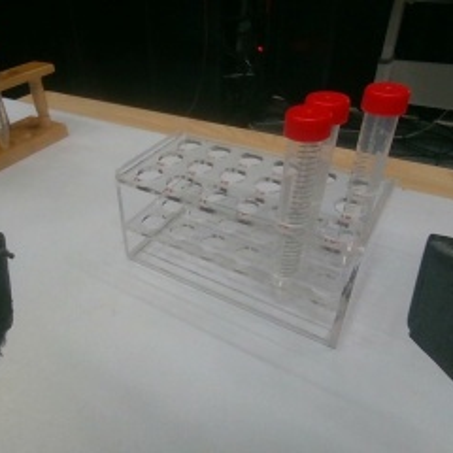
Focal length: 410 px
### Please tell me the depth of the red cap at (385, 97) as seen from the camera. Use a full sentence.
In this image, the depth of the red cap at (385, 97) is roughly 19.8 cm.

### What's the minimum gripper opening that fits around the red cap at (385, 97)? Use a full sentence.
The breadth of the red cap at (385, 97) is about 2.1 cm.

